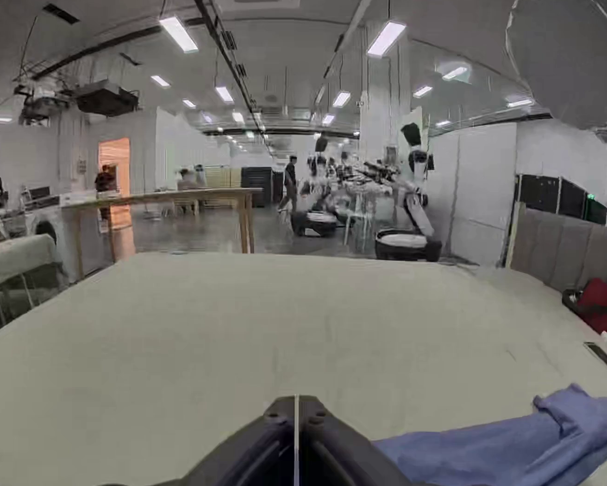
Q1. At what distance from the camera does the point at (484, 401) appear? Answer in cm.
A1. 30.5

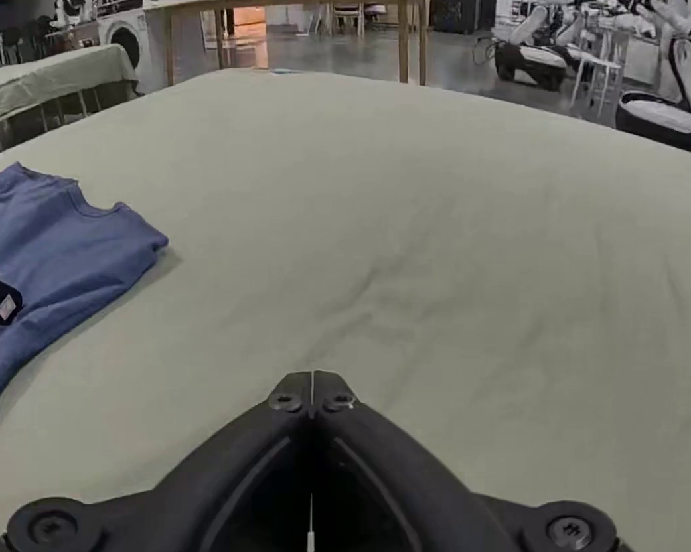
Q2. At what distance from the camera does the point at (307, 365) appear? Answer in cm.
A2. 24.9

